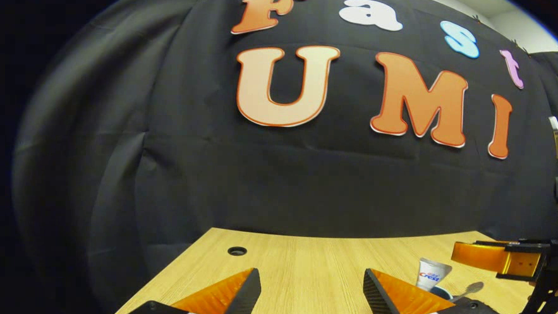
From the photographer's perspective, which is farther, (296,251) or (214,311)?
(296,251)

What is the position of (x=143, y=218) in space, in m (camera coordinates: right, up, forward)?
(-0.504, -0.223, 0.581)

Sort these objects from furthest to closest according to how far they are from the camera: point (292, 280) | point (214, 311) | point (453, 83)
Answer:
point (453, 83) → point (292, 280) → point (214, 311)

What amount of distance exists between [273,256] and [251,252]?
66 millimetres

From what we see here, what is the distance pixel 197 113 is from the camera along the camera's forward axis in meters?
0.64

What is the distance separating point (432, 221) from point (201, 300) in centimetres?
78.2

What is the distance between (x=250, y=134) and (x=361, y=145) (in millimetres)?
341

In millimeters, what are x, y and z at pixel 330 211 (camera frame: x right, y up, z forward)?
(160, -194, 602)

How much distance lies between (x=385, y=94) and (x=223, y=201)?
0.66 m

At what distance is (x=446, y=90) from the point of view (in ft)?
1.68

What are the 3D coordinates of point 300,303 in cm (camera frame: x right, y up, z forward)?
(3.0, -31.0, 28.5)

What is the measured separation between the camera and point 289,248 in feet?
1.77

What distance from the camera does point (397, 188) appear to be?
566mm

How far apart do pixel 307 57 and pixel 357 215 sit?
610mm

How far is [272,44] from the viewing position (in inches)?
24.14

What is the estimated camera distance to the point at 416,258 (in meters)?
0.41

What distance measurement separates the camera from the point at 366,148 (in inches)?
22.72

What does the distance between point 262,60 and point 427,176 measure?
0.71 meters

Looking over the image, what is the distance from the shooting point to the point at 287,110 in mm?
601

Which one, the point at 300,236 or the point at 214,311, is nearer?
the point at 214,311

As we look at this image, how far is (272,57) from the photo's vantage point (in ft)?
2.01

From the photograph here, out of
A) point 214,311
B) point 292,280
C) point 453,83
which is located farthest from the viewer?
point 453,83
